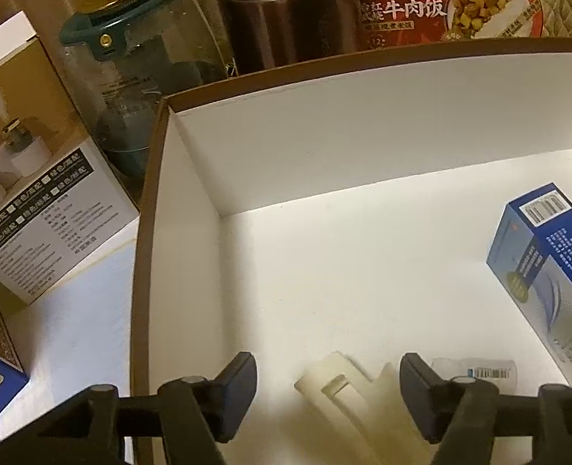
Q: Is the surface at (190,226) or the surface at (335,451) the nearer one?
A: The surface at (335,451), I think.
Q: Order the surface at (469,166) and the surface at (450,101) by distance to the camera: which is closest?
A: the surface at (450,101)
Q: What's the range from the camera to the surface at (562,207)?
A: The surface at (562,207) sits about 19.8 cm away.
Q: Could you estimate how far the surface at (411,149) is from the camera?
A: 28.9 cm or so.
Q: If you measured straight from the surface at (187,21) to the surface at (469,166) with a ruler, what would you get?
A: My estimate is 24.6 cm.
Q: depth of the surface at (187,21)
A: 27.7 cm or so.
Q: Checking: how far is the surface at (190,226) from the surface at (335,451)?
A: Approximately 15.4 cm.
